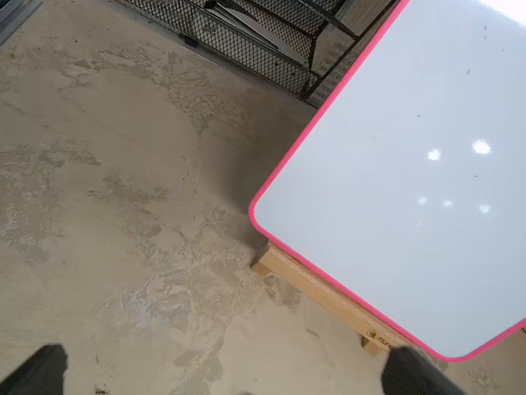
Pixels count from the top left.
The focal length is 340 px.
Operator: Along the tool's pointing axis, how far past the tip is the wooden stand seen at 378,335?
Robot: Approximately 7 inches.
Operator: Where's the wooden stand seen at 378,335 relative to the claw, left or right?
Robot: Right.
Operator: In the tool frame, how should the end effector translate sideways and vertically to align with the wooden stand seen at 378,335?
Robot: Right: 6 inches; down: 8 inches.
